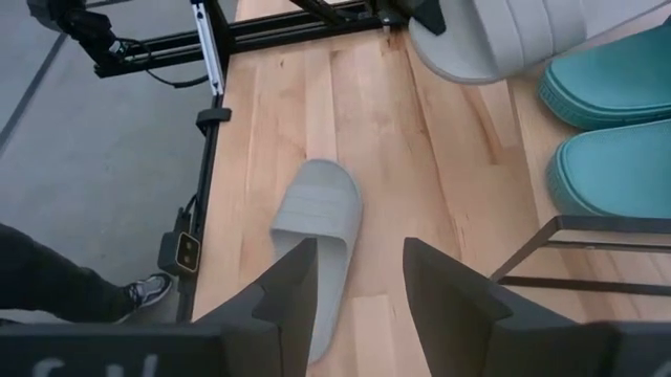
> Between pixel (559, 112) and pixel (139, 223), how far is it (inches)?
around 62.4 inches
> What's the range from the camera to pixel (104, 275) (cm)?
around 136.0 centimetres
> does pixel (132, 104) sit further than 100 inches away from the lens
nope
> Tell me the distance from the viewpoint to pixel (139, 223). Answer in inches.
around 57.6 inches
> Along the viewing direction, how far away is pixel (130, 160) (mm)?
around 1668 millimetres
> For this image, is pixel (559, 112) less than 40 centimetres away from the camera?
yep
